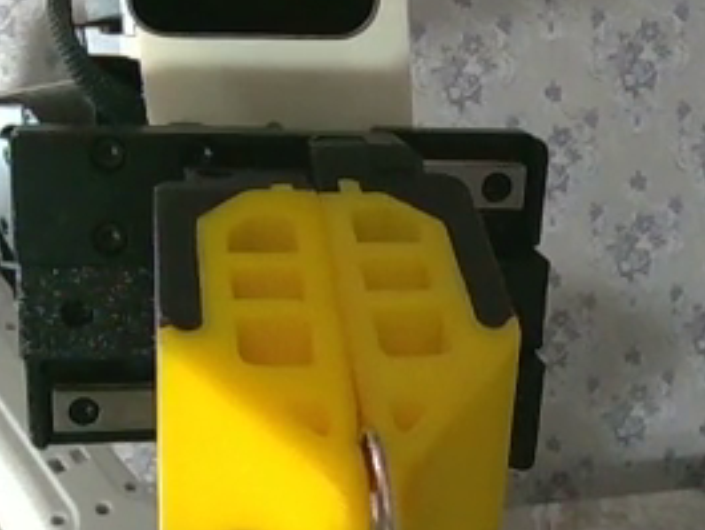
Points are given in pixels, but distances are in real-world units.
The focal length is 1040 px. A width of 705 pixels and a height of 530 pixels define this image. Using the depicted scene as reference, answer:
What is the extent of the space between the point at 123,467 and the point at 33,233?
0.963 feet

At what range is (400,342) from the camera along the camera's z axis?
146 mm

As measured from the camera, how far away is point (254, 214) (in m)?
0.159

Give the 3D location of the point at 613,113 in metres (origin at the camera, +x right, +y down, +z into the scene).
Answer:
(0.173, -0.101, 0.691)

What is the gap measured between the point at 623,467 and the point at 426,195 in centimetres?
65.9

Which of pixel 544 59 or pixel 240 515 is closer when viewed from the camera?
pixel 240 515

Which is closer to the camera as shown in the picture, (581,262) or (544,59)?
(544,59)

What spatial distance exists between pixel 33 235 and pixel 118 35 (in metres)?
0.119

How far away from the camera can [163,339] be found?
138 millimetres

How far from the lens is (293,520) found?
0.126 m

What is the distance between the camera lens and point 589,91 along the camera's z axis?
0.685 m

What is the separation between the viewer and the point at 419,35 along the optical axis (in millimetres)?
666

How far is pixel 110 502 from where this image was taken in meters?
0.440

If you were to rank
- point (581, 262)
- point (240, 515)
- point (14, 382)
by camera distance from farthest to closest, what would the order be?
1. point (581, 262)
2. point (14, 382)
3. point (240, 515)

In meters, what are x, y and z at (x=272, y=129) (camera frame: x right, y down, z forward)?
(-0.015, -0.025, 0.194)

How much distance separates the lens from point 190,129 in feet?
0.615

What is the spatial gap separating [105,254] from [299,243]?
0.156 feet

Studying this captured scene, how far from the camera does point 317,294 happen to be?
14.6 centimetres

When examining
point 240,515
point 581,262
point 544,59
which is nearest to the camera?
point 240,515

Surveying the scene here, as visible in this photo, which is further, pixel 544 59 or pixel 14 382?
pixel 544 59

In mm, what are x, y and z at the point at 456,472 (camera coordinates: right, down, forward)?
(13, 27, 133)
